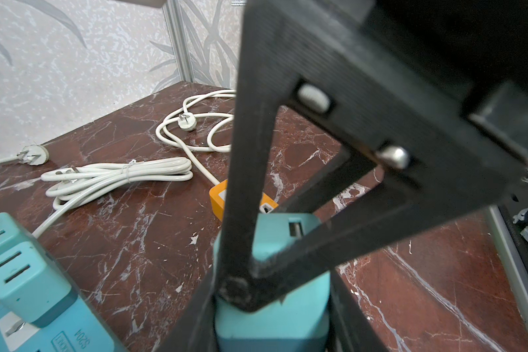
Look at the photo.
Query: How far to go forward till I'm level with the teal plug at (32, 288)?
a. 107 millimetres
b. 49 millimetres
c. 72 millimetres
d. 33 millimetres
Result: d.
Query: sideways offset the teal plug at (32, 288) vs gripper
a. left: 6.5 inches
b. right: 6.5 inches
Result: a.
